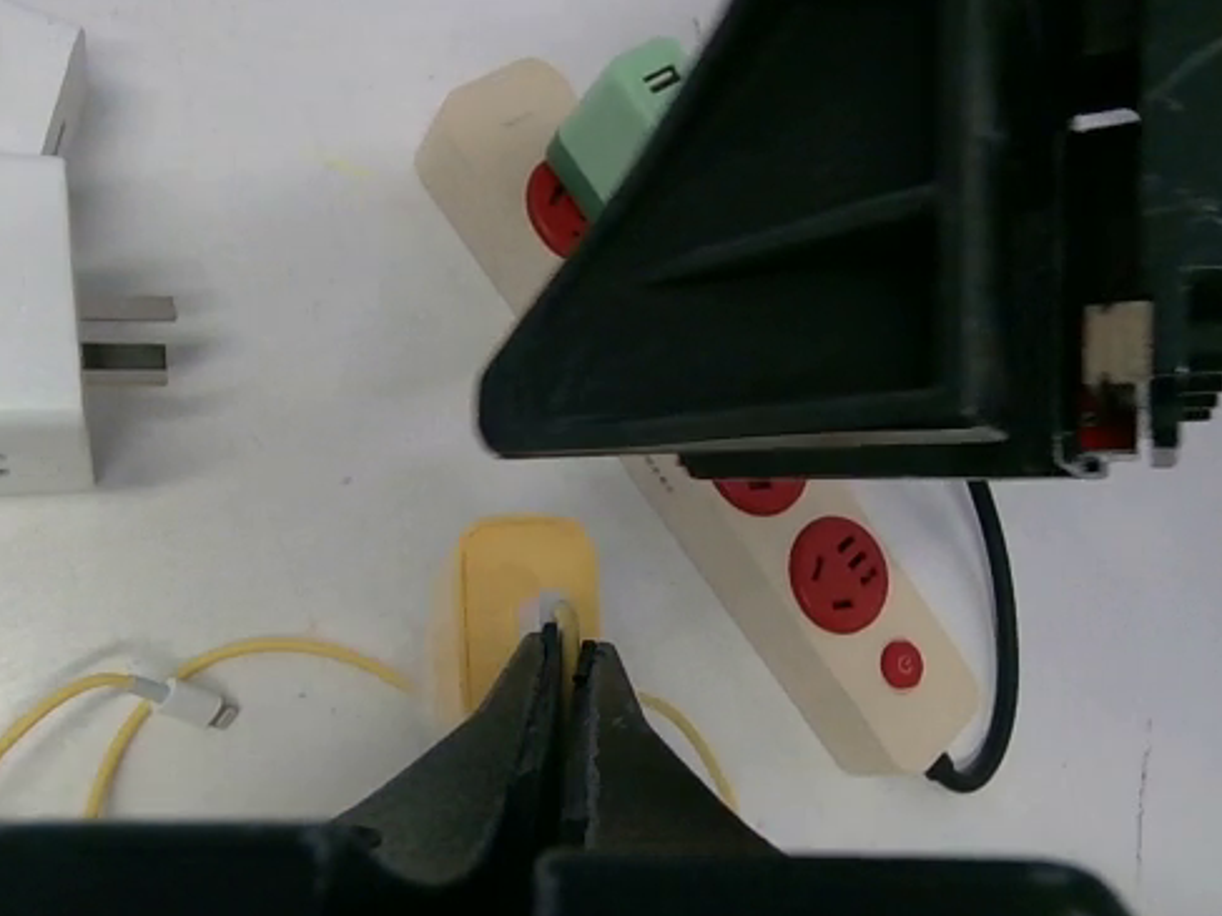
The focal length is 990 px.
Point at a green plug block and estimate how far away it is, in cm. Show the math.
Position in the image: (595, 146)
Edge pixels: (569, 188), (662, 39)
Apparent span = √((662 − 569)² + (188 − 39)²) = 176 px
Real span ≈ 4.6 cm
Distance = focal length × real span ÷ apparent span = 990 × 4.6 ÷ 176 = 25.9 cm
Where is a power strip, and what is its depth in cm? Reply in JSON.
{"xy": [789, 550], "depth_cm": 29.9}
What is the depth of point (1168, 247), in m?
0.107
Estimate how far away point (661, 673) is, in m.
0.304
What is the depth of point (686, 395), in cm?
13.3
